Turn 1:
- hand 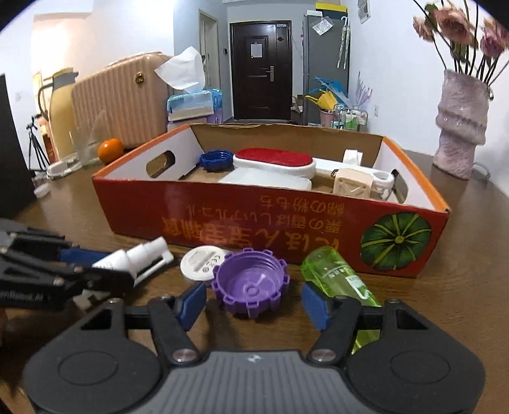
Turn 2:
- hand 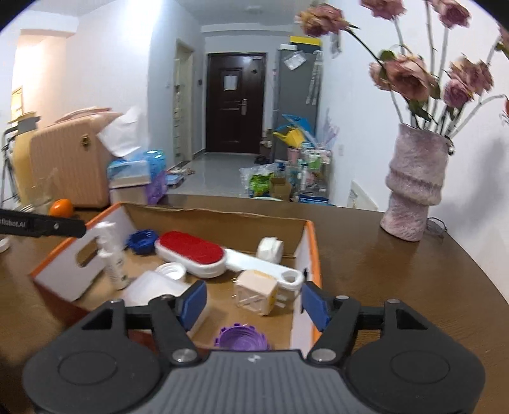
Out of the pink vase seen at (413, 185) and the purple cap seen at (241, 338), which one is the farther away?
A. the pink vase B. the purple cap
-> A
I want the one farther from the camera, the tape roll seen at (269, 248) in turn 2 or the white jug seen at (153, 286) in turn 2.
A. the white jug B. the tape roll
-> B
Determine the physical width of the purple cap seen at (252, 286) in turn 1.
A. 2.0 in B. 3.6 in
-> A
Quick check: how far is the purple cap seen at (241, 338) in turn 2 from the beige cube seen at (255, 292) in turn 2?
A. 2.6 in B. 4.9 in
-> A
